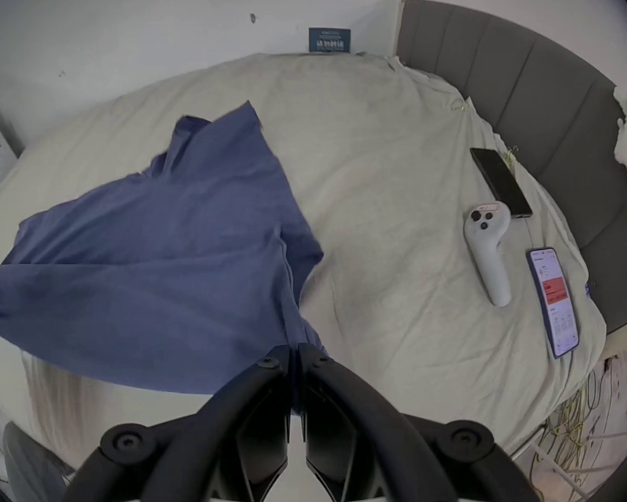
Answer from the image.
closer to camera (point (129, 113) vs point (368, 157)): point (368, 157)
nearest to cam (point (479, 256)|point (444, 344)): point (444, 344)
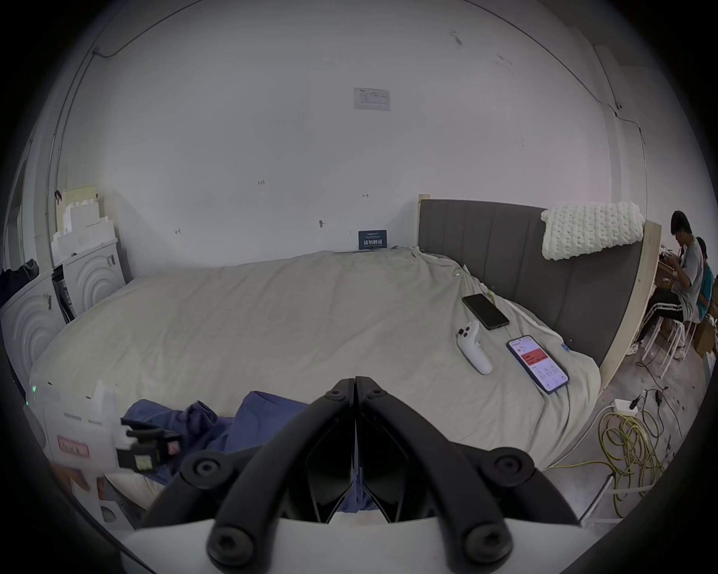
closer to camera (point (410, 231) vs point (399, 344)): point (399, 344)
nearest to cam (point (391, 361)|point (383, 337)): point (391, 361)
